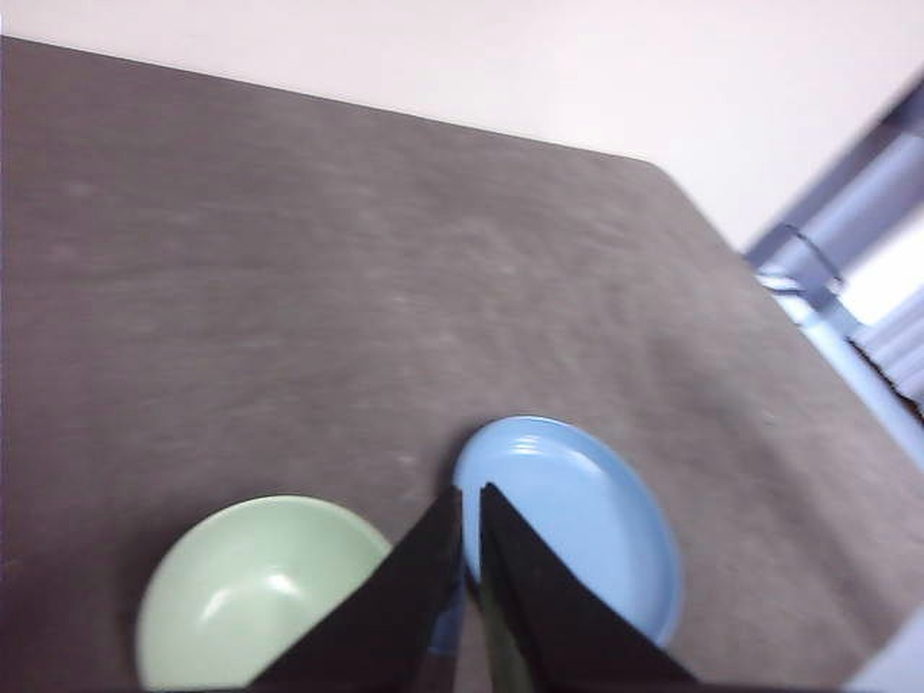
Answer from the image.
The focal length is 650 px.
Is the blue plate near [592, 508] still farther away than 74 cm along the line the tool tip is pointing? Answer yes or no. no
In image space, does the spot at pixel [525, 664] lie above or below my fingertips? below
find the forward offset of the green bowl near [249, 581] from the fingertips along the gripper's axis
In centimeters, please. 20.1 cm
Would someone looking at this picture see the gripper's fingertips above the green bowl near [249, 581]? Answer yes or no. yes
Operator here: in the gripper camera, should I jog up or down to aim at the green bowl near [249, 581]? down
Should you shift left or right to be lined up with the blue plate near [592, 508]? right
